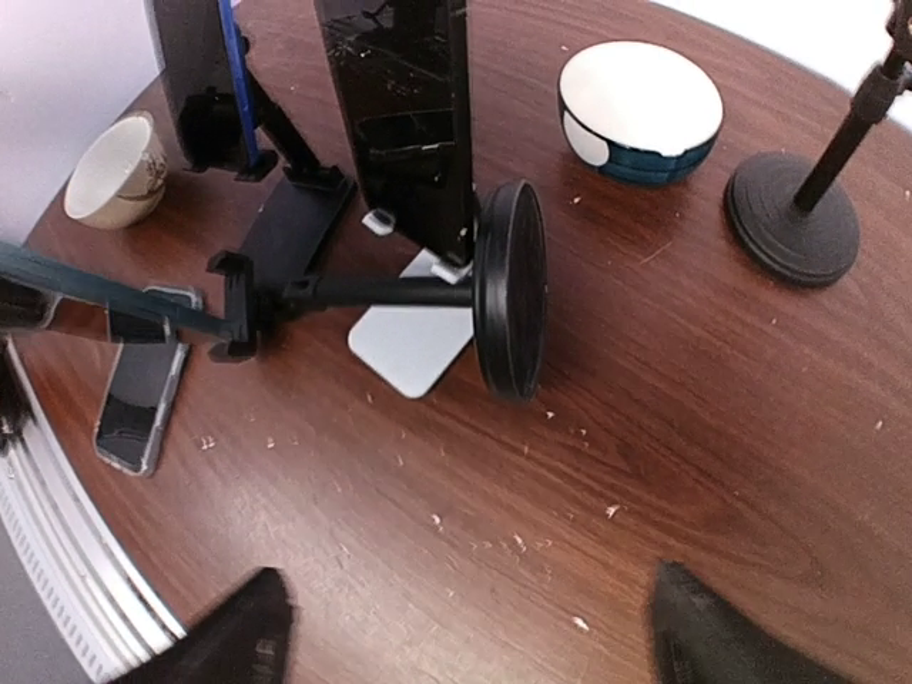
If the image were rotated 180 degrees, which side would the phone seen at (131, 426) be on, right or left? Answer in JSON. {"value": "right"}
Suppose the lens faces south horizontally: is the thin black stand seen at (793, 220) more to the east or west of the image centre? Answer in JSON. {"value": "west"}
